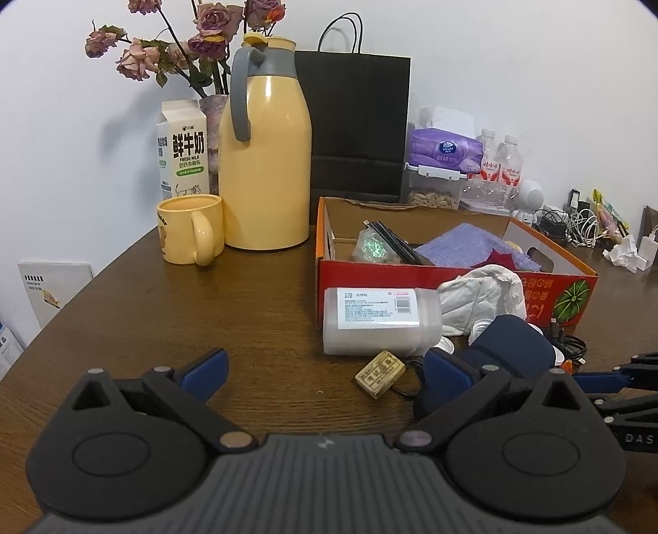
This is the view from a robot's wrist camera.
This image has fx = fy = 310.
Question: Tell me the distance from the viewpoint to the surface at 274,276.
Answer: ~366 mm.

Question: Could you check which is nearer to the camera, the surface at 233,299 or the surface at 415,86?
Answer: The surface at 233,299.

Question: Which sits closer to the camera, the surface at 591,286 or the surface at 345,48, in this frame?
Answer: The surface at 591,286.

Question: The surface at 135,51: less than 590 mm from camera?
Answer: Yes.

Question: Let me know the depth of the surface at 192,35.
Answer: ~470 mm.

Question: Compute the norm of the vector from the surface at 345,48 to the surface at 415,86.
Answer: ~169 mm.

